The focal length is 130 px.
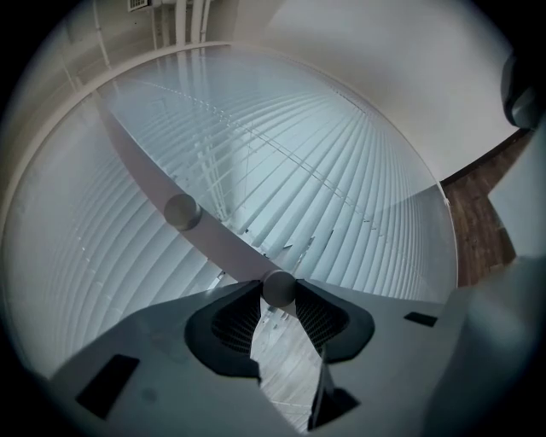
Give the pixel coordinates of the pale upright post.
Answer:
(146,175)

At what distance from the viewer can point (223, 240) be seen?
0.345 feet

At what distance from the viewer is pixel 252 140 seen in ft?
0.618

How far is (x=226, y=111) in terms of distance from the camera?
0.196 meters

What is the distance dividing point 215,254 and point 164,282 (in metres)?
0.062

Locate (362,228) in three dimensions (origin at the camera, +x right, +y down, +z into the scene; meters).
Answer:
(0.136, 0.016, 0.176)

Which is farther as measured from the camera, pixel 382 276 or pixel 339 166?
pixel 339 166

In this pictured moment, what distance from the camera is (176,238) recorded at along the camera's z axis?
106 millimetres

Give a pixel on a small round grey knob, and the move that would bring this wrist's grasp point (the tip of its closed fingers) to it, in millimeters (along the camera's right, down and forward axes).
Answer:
(279, 288), offset (-4, 4, -13)

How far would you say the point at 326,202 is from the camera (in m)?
0.173

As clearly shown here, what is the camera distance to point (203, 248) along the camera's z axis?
99mm

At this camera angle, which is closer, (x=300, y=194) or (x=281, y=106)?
(x=300, y=194)

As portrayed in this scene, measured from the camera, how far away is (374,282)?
0.494ft

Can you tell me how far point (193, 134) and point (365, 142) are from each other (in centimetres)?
40.7

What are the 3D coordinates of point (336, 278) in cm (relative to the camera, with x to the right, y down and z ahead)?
(7.6, 7.4, 13.9)

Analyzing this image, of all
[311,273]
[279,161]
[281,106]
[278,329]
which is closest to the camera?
[278,329]

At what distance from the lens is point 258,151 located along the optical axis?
18.2 cm

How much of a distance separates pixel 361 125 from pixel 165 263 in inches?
22.65

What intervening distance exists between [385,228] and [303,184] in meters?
0.176
